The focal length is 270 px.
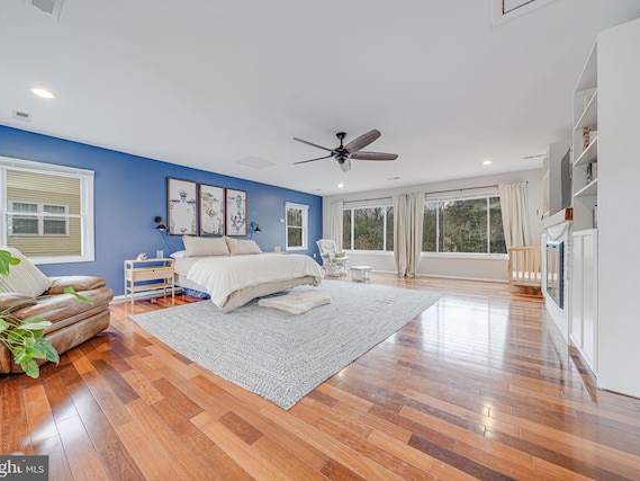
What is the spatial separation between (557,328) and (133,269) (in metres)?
5.40

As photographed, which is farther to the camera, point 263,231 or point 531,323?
point 263,231

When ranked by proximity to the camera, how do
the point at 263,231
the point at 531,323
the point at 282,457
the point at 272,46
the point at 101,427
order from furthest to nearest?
the point at 263,231 > the point at 531,323 > the point at 272,46 > the point at 101,427 > the point at 282,457

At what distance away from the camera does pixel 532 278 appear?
429cm

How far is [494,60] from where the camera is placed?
202 centimetres

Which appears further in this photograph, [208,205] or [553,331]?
[208,205]

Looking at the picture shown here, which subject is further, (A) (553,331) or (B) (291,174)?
(B) (291,174)

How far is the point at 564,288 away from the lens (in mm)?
2430

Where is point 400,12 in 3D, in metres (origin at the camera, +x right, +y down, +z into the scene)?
(0.51, -1.41, 1.63)

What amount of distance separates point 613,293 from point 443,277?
16.4 feet

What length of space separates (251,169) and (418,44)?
13.1 ft

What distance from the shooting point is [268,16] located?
1.69 m

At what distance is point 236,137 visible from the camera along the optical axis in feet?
12.1

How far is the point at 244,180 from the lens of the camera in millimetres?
6212

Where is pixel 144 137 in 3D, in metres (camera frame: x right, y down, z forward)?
(-2.38, -1.40, 3.74)

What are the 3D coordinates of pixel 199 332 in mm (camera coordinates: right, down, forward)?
(-1212, 935, 2754)

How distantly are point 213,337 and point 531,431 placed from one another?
8.12ft

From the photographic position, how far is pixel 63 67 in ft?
7.27

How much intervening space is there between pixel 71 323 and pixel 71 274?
2.00 metres

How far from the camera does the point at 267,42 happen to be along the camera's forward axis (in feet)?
6.24

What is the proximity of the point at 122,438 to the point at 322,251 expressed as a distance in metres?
5.84

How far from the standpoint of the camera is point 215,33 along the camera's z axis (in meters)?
1.83

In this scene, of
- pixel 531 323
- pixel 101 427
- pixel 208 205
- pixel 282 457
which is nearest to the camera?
pixel 282 457
